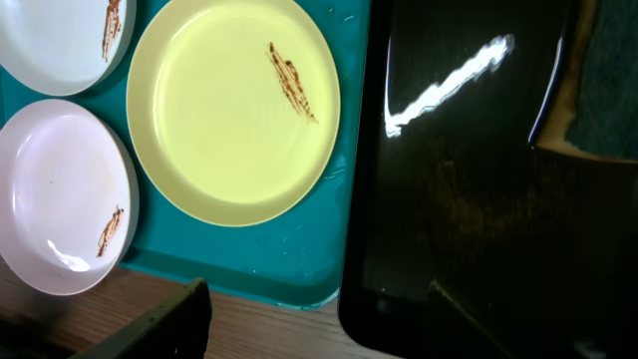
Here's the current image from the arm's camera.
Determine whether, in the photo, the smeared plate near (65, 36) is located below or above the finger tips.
above
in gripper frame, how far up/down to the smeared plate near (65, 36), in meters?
0.068 m up
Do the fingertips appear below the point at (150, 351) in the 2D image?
no
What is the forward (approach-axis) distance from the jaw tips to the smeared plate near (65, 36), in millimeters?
267 mm
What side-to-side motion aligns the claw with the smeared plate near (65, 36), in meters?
0.246 m left
